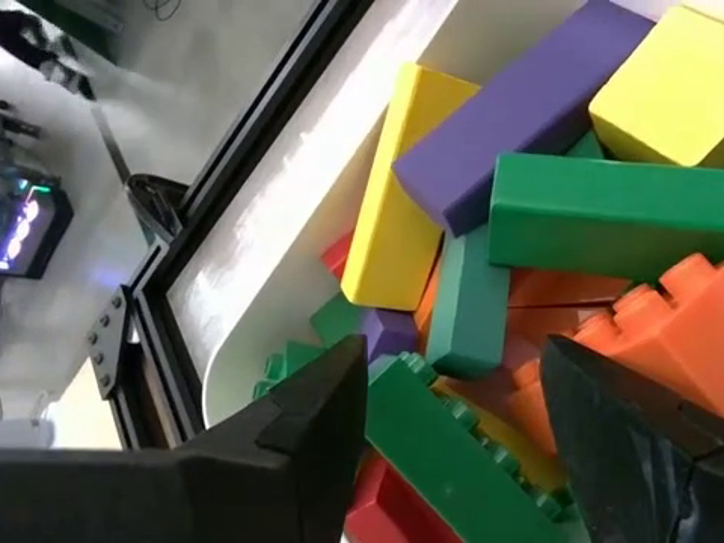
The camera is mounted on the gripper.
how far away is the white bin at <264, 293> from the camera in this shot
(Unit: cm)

18.4 centimeters.

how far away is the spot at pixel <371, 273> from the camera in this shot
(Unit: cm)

16.1 centimeters.

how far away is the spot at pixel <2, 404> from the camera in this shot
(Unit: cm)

279.6 centimeters.

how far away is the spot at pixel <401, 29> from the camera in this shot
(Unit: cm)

27.0 centimeters.

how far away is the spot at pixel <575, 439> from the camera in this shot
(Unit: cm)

8.4 centimeters.

